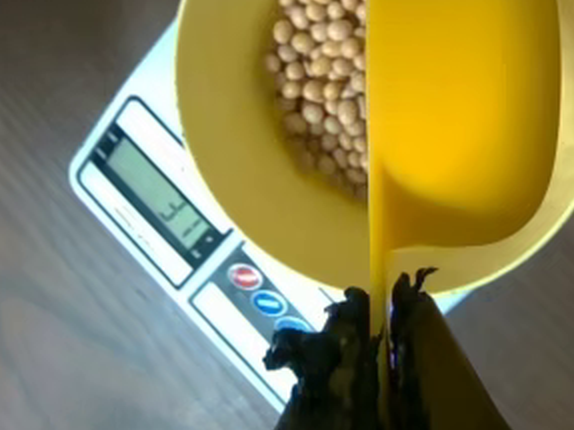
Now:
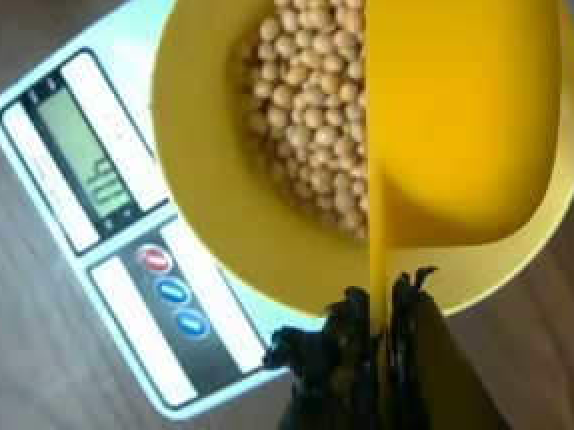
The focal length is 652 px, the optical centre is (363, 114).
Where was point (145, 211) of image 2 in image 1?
[224, 233]
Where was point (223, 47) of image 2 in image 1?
[242, 59]
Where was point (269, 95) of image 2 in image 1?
[299, 94]
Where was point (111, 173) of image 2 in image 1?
[185, 205]
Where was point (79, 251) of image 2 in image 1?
[177, 284]
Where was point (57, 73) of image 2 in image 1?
[114, 125]
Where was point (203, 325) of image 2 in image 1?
[304, 328]
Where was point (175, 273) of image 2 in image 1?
[266, 285]
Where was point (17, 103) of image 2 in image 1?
[88, 162]
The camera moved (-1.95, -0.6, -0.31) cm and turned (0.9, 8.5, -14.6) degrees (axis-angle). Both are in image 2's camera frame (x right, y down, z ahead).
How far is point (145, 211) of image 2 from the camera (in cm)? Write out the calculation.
In image 1: (224, 233)
Lens distortion: small
With the camera's turn undone = (224, 233) rotated by (-0.9, -8.5, 14.6) degrees = (91, 196)
Parallax in x = 91 - 145 = -54 px
Pixels from centre = 91 - 363 = -272 px
Depth = (focal length · move right - pixels from centre · move ahead) / parallax = (652 · (-1.95) - (-272) · (-0.31)) / (-54) = (-1271.4 - 84.32) / (-54) = -1355.72 / (-54) = 25.1 cm
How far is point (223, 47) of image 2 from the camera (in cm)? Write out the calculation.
In image 1: (242, 59)
Lens distortion: small
With the camera's turn undone = (242, 59) rotated by (-0.9, -8.5, 14.6) degrees = (157, 25)
Parallax in x = 157 - 223 = -66 px
Pixels from centre = 157 - 363 = -206 px
Depth = (focal length · move right - pixels from centre · move ahead) / parallax = (652 · (-1.95) - (-206) · (-0.31)) / (-66) = (-1271.4 - 63.86) / (-66) = -1335.26 / (-66) = 20.2 cm
